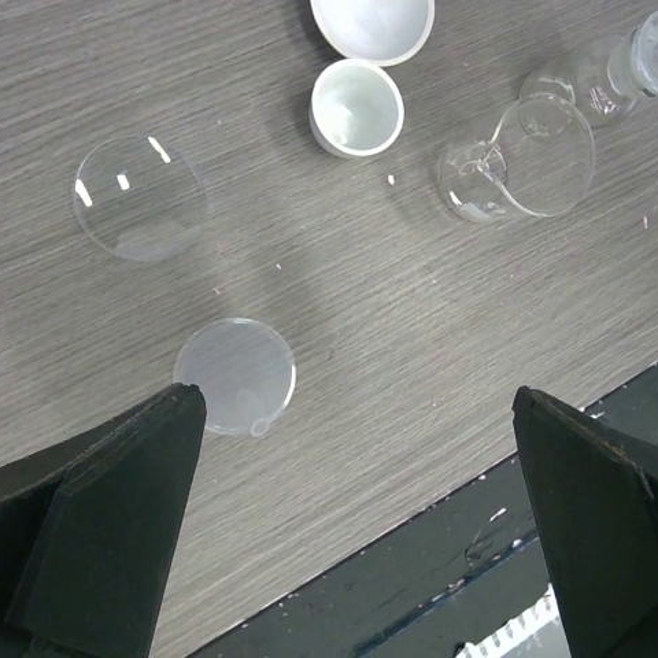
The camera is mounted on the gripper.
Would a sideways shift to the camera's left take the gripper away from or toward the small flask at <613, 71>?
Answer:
away from
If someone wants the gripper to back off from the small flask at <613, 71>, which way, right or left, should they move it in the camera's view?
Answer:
left
